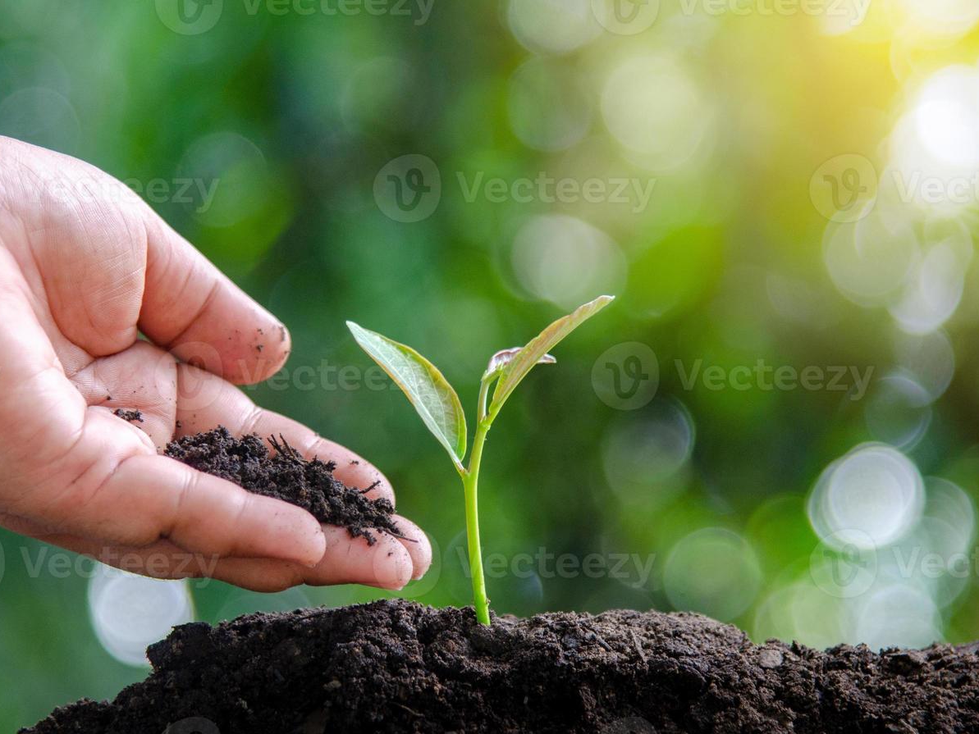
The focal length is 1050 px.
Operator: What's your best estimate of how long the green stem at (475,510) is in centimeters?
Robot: 6.0 centimetres.
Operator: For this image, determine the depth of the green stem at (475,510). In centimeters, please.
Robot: 25.9 centimetres.
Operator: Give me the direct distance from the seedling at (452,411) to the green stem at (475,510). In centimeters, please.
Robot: 3.2 centimetres.
